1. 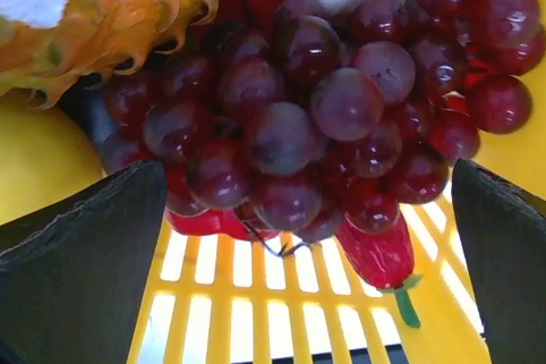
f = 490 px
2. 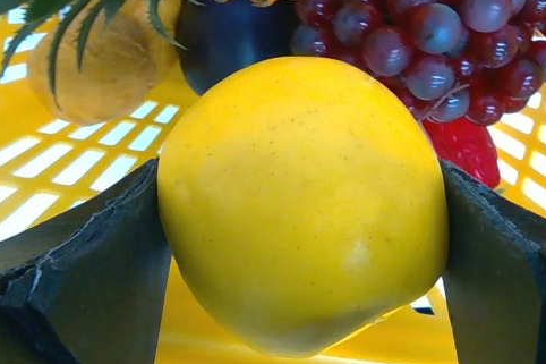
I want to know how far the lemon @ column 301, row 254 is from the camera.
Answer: It's about 10 cm away.
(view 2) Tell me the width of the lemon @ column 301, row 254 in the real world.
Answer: 7 cm or so.
